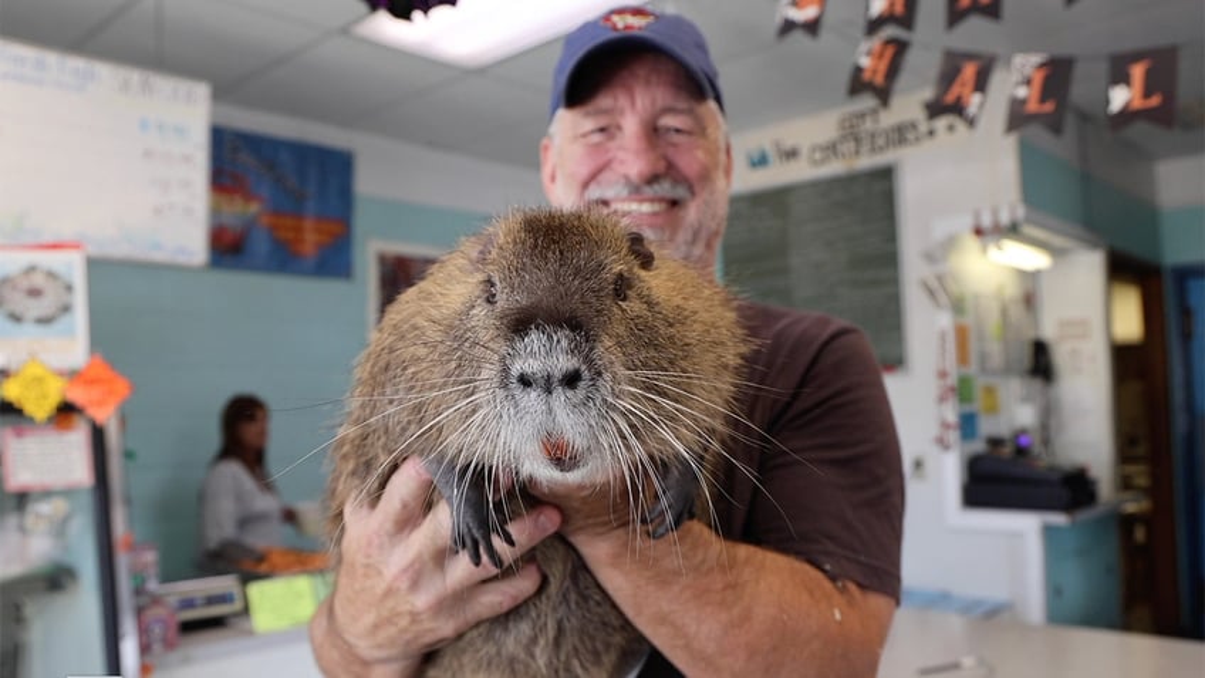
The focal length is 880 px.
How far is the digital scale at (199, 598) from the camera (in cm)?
274.4
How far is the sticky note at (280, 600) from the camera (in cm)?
285.5
